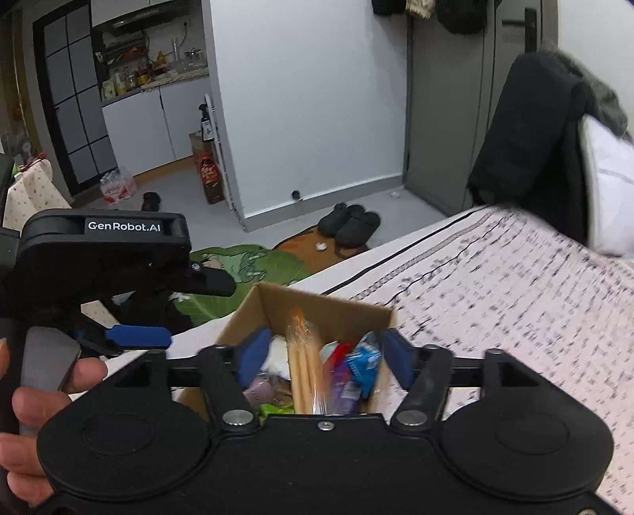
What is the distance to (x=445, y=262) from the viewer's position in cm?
42.4

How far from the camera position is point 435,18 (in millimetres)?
892

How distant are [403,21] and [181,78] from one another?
5.127 ft

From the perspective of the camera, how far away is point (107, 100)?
146.6 cm

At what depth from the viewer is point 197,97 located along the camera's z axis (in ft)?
5.903

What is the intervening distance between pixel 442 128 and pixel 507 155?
852mm

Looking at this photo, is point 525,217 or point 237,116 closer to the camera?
point 525,217

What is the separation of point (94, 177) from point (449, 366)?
3093mm

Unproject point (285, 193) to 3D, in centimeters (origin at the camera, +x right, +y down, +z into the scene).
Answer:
(-19.2, -30.9, 132.7)

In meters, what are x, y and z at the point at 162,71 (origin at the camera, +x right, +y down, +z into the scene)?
(-1.294, -1.492, 1.704)

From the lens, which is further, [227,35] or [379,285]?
[227,35]

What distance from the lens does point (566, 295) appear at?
13.42 inches

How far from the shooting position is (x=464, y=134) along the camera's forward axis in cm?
108.6

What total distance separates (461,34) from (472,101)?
295 millimetres

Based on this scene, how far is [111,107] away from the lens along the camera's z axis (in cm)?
150.0

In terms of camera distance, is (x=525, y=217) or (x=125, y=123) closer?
(x=525, y=217)

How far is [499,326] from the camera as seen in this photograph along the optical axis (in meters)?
0.326
